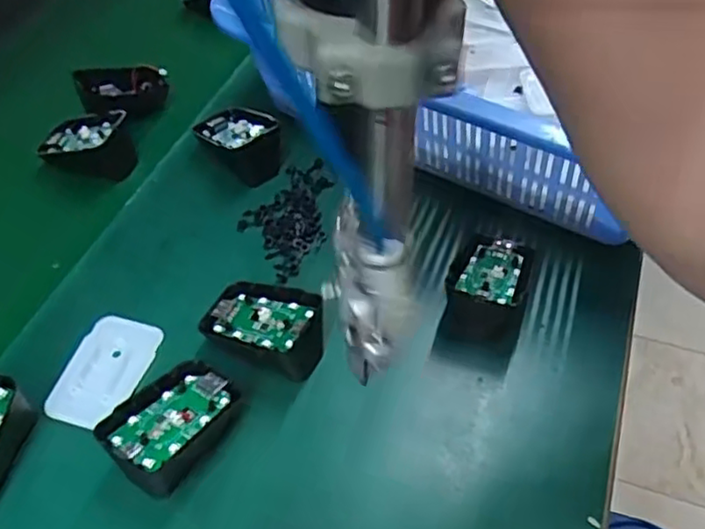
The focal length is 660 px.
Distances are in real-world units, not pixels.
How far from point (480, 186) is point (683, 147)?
240 mm

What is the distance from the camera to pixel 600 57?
198 millimetres

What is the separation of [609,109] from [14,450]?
327mm

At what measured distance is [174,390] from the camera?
1.154 feet

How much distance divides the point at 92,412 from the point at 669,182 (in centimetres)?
31.1

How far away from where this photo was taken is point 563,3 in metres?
0.18

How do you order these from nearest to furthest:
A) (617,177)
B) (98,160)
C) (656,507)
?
1. (617,177)
2. (98,160)
3. (656,507)

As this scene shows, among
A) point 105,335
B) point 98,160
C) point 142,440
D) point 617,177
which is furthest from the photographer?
point 98,160

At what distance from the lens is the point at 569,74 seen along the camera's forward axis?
0.21 m

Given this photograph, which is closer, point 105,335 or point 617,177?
point 617,177

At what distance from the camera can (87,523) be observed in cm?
34.0

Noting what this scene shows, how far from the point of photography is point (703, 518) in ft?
3.37

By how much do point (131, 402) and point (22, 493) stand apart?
0.251 ft

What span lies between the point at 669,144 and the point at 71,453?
0.32 metres

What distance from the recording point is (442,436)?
35.4 centimetres

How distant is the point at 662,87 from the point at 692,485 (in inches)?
41.02

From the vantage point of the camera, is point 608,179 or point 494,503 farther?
point 494,503

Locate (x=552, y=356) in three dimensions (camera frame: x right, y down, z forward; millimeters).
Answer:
(118, 54, 386)

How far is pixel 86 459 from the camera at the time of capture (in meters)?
0.35

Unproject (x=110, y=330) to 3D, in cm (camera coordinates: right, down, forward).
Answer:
(-14.8, 4.1, 40.2)

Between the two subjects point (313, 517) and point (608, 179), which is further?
point (313, 517)

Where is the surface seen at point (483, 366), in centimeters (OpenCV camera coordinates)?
(7.6, 5.9, 38.0)

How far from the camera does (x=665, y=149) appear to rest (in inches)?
8.75
